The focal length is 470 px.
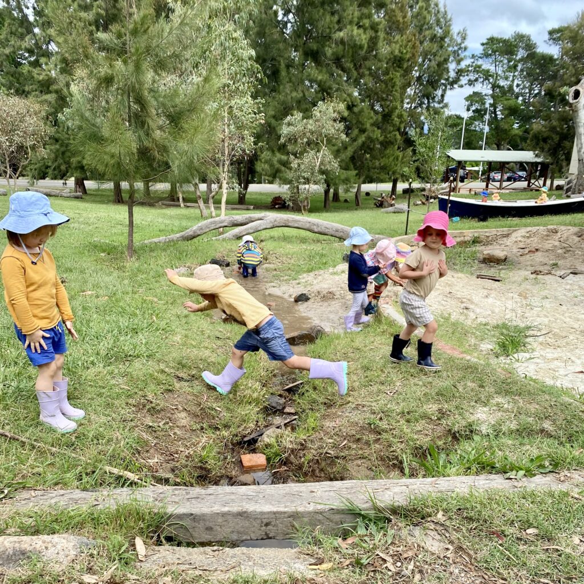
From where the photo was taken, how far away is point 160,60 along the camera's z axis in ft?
31.5

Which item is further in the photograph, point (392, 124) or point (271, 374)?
point (392, 124)

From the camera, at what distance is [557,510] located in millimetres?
2514

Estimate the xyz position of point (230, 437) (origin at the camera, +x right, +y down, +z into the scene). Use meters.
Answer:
(-0.52, 1.23, 3.98)

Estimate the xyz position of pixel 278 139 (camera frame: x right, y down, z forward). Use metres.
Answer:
(-0.73, -8.32, 25.59)

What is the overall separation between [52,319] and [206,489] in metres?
1.62

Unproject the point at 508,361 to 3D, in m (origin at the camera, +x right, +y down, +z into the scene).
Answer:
(2.37, 0.76, 5.14)

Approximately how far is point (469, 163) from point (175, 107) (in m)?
60.2

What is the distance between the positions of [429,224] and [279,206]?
2554cm

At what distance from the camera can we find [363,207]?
3064 centimetres

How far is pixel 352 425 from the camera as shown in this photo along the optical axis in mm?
3918

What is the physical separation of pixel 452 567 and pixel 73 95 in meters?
10.8

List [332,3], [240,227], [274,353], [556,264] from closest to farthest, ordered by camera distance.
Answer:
[274,353] < [556,264] < [240,227] < [332,3]

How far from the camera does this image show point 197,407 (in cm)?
423

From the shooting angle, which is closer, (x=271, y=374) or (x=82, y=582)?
(x=82, y=582)

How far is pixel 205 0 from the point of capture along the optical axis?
34.2 ft

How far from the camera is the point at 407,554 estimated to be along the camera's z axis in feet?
7.50

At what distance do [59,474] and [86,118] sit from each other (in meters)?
8.58

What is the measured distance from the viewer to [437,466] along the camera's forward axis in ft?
10.8

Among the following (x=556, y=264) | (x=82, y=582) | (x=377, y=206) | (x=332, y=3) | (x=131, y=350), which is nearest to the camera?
(x=82, y=582)

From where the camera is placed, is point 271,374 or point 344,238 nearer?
point 271,374

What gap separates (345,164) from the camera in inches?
1025

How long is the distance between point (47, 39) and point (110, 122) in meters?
25.3
